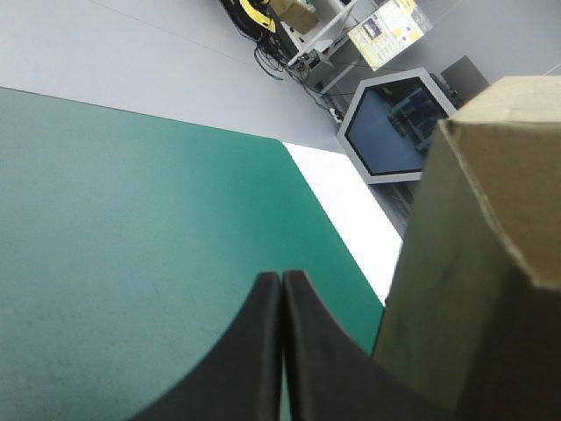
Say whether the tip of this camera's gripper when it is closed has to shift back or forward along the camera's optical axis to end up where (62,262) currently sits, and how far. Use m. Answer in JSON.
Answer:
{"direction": "forward", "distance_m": 0.310}

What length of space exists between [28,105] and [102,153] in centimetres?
9.8

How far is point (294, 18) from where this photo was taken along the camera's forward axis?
4.848 m

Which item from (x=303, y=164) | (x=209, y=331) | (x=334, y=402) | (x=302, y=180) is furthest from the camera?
(x=303, y=164)

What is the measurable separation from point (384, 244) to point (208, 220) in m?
1.248

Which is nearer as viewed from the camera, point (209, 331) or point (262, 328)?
point (262, 328)

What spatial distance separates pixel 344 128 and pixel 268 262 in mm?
4103

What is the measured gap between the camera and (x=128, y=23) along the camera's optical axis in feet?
8.456

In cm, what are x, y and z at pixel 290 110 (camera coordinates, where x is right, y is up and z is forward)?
(12.1, 71.4, 391.0)

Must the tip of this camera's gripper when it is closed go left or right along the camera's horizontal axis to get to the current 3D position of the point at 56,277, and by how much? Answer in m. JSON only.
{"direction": "left", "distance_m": 0.211}

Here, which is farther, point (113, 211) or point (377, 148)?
point (377, 148)

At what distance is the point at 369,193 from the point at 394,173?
2.398 m

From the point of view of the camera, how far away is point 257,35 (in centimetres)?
438.9

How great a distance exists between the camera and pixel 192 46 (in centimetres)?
310.2

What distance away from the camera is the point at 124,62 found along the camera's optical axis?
7.525 feet

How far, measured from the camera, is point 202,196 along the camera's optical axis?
665mm

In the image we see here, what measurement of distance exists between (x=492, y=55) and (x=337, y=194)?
339.7 cm

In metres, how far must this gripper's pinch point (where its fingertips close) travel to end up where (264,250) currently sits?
0.589

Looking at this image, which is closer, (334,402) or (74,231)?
(334,402)

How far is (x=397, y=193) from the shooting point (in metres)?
4.570

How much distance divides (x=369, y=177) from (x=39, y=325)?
13.902 ft

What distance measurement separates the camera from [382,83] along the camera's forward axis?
14.567 feet

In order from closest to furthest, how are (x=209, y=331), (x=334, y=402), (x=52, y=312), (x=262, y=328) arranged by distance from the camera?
(x=334, y=402)
(x=262, y=328)
(x=52, y=312)
(x=209, y=331)

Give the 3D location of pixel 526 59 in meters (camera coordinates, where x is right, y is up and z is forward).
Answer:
(2.323, 1.212, 4.086)

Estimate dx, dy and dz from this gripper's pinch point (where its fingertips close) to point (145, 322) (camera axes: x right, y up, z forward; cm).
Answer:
(-13.9, -10.8, 33.8)

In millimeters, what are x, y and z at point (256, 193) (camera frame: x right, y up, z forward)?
(-38, -8, 799)

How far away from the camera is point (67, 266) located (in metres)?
0.431
